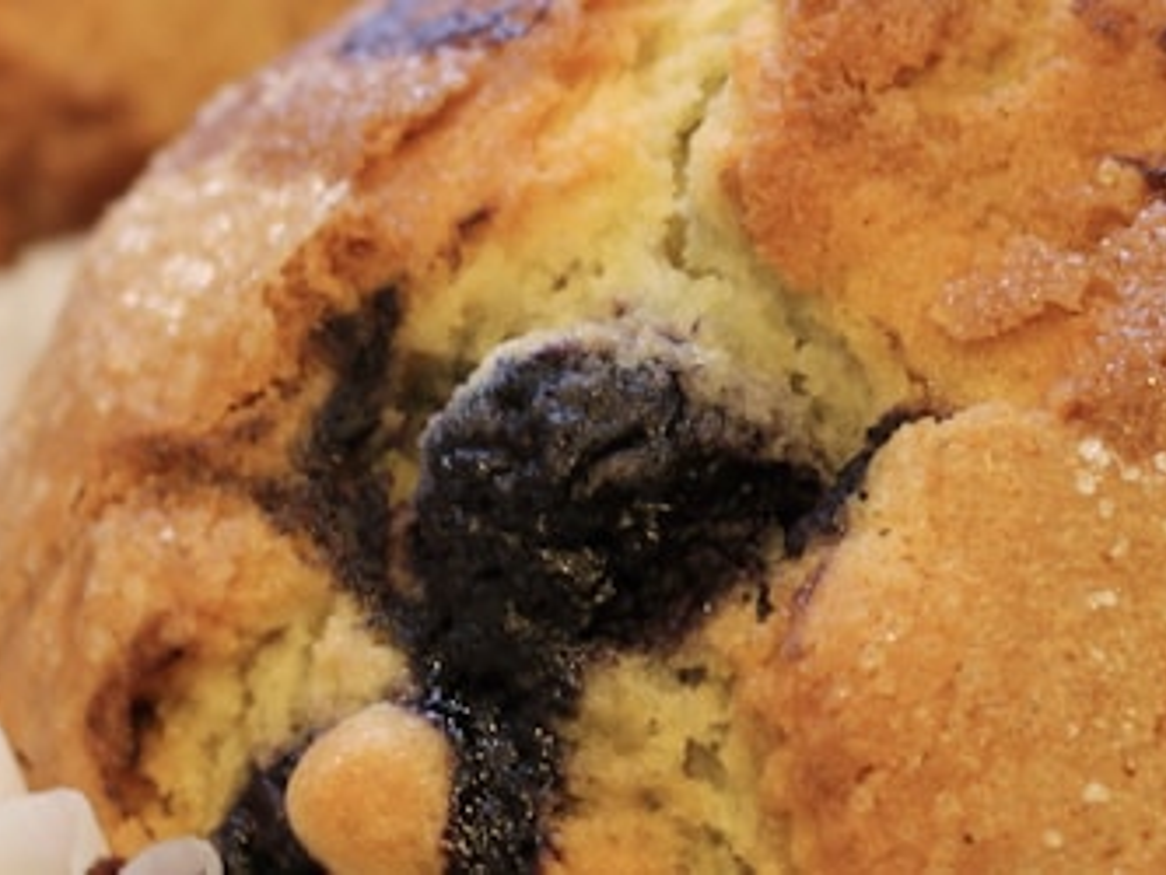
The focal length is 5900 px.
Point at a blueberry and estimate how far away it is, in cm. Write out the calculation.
Position in the image: (593, 498)
Edges: (407, 572), (796, 435)
Size in the image = √((796 - 407)² + (572 - 435)²) = 412 px
True size ≈ 1.3 cm
Depth = focal length · true size / size in the image = 5900 · 1.3 / 412 = 18.6 cm
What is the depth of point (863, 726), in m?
0.182
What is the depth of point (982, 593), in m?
0.183
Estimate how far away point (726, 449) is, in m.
0.186
